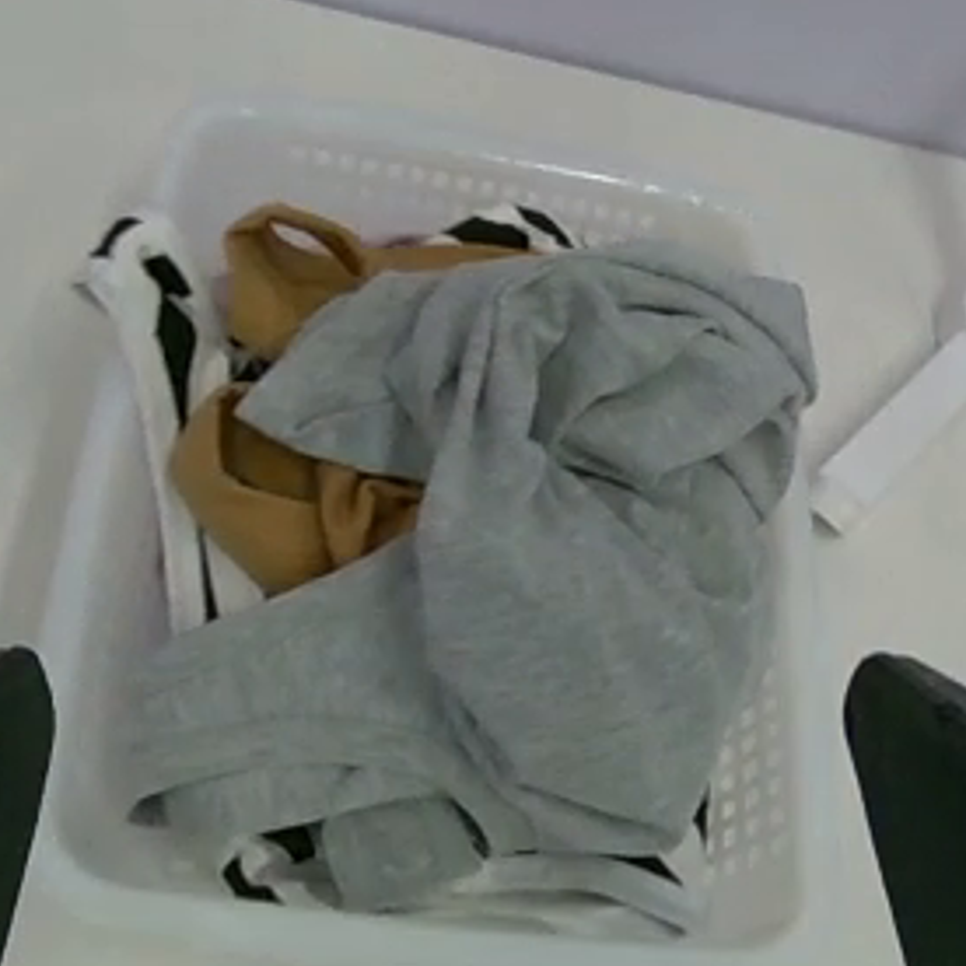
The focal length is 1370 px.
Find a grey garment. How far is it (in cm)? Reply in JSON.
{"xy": [537, 659], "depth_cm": 41.9}
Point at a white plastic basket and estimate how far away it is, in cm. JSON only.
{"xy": [390, 176], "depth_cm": 58.1}
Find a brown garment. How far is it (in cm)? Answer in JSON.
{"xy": [288, 516], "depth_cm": 45.1}
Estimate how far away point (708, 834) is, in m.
0.488
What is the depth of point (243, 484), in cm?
47.2
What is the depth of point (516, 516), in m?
0.412
